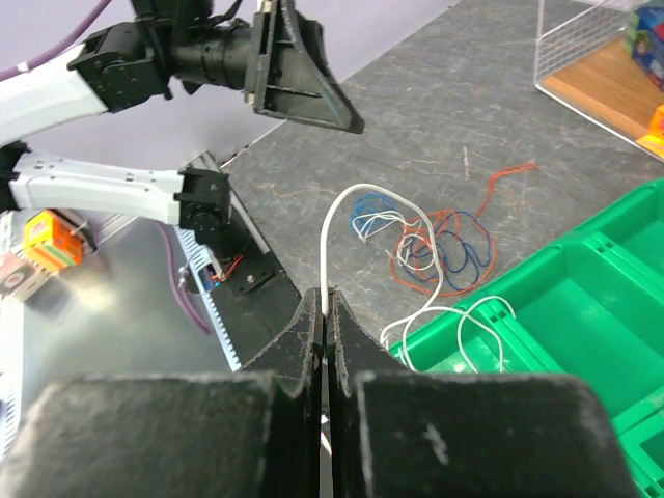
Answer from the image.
<question>I'm checking: point (621, 278) further than 50 cm from the camera? Return a boolean.</question>
<answer>false</answer>
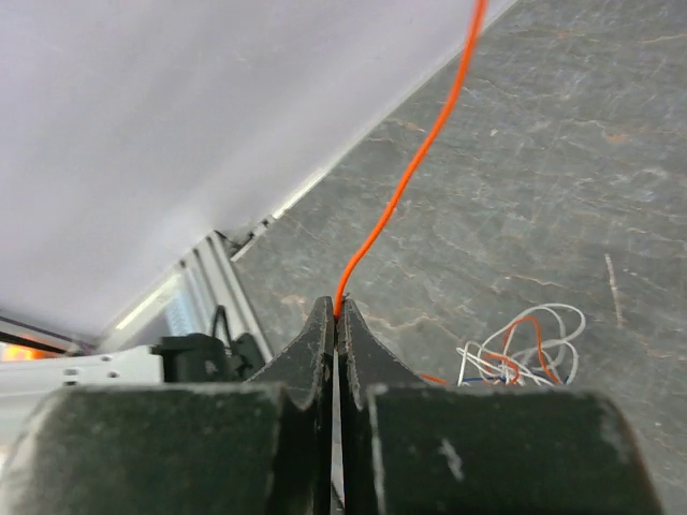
<question>I'm checking: point (430, 210) further than 27 cm from the camera? Return a boolean.</question>
<answer>true</answer>
